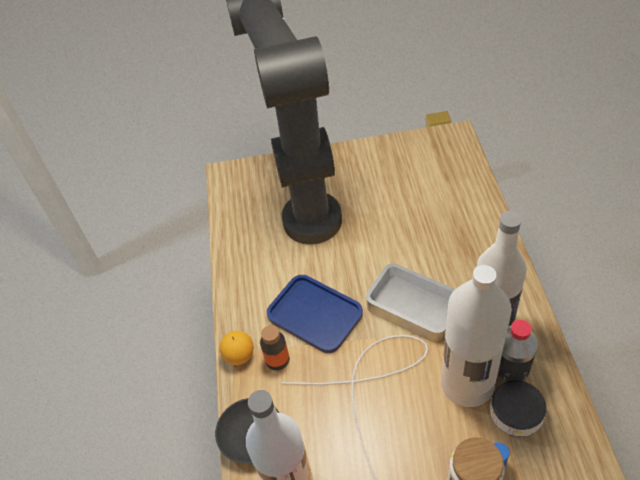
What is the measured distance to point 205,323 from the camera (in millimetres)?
2383

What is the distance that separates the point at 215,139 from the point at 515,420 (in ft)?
7.173

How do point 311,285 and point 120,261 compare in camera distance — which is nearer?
point 311,285

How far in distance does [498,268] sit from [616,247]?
1595mm

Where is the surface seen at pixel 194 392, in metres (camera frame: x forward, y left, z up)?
(2.217, 0.407, -0.495)

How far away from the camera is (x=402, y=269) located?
4.176 feet

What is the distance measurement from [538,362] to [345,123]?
196.1 cm

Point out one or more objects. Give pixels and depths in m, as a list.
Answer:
- tray (410, 301): 1.264 m
- bottle (517, 352): 1.066 m

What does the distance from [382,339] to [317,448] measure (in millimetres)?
227

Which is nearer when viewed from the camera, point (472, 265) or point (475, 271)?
point (475, 271)

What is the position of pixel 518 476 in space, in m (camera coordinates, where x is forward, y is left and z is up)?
(1.048, -0.304, -0.363)

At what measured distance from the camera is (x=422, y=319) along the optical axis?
1.237 m

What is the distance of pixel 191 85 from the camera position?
10.646 ft

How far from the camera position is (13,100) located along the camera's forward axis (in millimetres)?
3300

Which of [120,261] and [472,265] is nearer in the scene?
[472,265]

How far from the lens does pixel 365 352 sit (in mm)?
1208

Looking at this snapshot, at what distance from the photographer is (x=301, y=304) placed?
1282 mm

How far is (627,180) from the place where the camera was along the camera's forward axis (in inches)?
103.08
